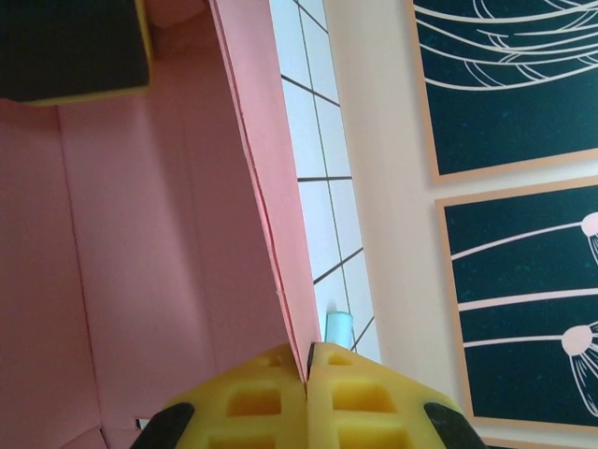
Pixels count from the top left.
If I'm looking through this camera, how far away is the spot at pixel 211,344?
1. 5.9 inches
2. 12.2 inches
1.

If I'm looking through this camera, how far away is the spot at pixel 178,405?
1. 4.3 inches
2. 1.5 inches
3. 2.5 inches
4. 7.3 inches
3.

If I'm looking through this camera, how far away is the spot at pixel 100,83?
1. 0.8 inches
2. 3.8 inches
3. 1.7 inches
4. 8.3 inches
2.

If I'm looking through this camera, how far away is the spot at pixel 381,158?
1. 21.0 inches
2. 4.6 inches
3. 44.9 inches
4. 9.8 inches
1.

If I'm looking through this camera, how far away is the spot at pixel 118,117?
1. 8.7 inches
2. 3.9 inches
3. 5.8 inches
3.

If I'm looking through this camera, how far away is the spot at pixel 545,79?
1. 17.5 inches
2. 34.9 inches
1.

